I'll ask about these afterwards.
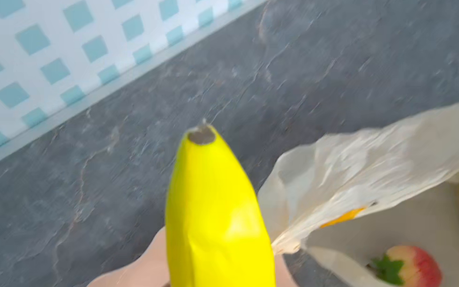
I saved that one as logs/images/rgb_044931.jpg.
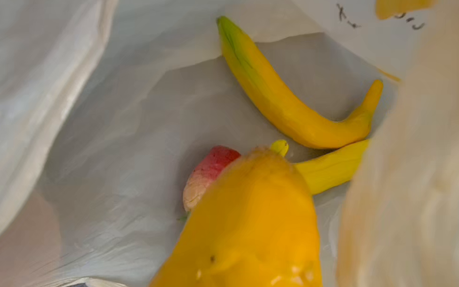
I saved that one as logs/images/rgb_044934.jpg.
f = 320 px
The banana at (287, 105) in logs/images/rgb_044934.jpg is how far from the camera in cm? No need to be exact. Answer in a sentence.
The depth is 29 cm.

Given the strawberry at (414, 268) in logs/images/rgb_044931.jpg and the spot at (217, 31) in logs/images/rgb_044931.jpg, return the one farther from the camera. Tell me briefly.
The spot at (217, 31) in logs/images/rgb_044931.jpg.

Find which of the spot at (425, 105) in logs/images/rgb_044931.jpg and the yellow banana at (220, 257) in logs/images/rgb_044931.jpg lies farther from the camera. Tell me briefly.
The spot at (425, 105) in logs/images/rgb_044931.jpg, by depth.

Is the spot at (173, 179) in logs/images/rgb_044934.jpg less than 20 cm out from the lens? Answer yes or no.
No

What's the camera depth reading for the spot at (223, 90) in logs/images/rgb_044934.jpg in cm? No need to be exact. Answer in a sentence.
The depth is 31 cm.

